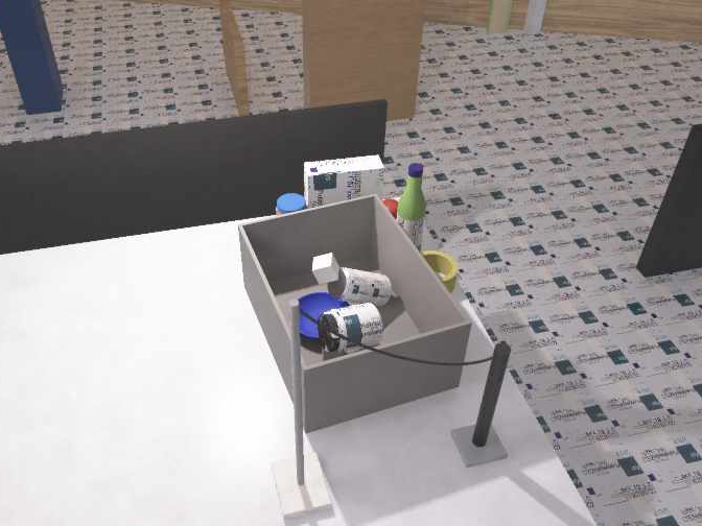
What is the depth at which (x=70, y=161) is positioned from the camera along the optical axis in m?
1.687

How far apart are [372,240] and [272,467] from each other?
576mm

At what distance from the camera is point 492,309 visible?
2322 millimetres

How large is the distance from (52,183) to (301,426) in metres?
1.081

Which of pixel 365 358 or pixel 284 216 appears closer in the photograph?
pixel 365 358

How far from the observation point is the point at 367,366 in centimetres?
114.2

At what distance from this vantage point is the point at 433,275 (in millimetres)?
1264

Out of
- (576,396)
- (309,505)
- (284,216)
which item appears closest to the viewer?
(309,505)

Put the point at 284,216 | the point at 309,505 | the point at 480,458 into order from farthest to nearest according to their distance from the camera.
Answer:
the point at 284,216 → the point at 480,458 → the point at 309,505

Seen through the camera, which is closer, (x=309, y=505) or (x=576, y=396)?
(x=309, y=505)

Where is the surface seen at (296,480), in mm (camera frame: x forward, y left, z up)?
(1111, 89, -352)

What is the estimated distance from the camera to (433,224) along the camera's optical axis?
8.726ft

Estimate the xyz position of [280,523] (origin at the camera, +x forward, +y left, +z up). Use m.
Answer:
(1.071, 0.110, -0.407)

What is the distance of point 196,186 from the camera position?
183.4 centimetres

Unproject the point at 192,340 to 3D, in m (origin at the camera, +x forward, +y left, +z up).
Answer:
(1.351, 0.314, -0.154)

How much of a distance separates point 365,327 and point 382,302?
159mm

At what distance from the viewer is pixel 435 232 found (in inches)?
103.39

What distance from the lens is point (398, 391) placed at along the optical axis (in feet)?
4.011

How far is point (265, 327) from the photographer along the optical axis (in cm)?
132.9

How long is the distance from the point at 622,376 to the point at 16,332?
1687 millimetres

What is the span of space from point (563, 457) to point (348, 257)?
2.870 ft

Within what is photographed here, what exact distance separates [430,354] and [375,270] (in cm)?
36.9
